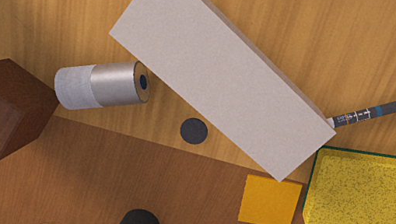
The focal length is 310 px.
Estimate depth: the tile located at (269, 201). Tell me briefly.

10.9 inches.

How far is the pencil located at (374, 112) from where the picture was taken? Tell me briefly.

Approximately 9.1 inches.

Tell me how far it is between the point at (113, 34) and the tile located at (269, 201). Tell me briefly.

Roughly 7.6 inches in a straight line.

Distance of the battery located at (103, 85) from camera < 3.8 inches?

No.

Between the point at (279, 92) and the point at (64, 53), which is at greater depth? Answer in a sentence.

The point at (64, 53) sits farther back.

